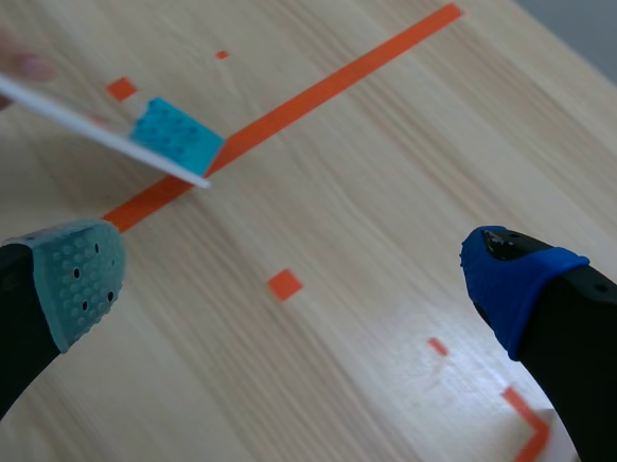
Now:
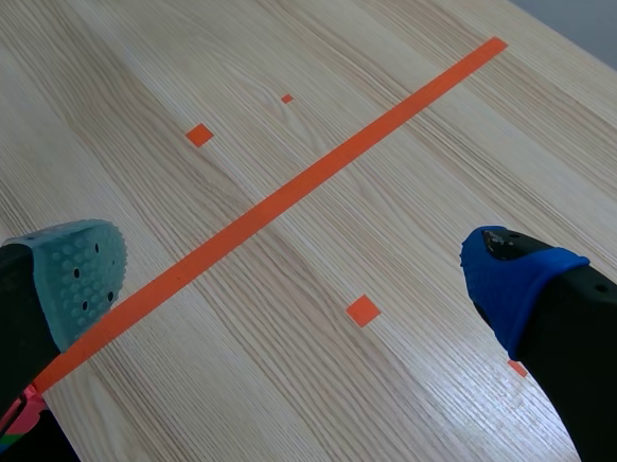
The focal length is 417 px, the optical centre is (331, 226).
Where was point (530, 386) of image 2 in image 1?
[448, 365]
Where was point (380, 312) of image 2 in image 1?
[302, 286]
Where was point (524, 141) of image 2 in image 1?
[469, 115]
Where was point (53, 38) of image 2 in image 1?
out of view
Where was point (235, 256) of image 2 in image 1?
[152, 222]
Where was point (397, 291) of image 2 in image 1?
[321, 266]
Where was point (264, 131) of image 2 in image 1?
[193, 89]
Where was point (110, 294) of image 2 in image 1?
on the gripper
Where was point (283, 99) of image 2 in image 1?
[217, 55]
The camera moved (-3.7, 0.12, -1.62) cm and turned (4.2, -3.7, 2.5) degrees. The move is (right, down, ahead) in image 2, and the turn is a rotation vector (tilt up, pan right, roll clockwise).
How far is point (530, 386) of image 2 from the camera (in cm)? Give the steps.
Same point in image 1: (448, 365)
Lens distortion: small
Without the rotation = (448, 365) rotated by (-4.2, 3.7, -2.5) degrees = (488, 397)
Disparity in x = 488 - 530 = -42 px
Pixels from centre = 488 - 331 = 157 px
Depth = (focal length * move right - pixels from centre * move ahead) / disparity = (417 * (-3.7) - 157 * (-1.62)) / (-42) = (-1542.9 - (-254.34)) / (-42) = -1288.56 / (-42) = 30.7 cm
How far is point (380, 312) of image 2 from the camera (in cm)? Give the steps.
Same point in image 1: (302, 286)
Lens distortion: small
Without the rotation = (302, 286) rotated by (-4.2, 3.7, -2.5) degrees = (332, 318)
Disparity in x = 332 - 380 = -48 px
Pixels from centre = 332 - 331 = 1 px
Depth = (focal length * move right - pixels from centre * move ahead) / disparity = (417 * (-3.7) - 1 * (-1.62)) / (-48) = (-1542.9 - (-1.62)) / (-48) = -1541.28 / (-48) = 32.1 cm
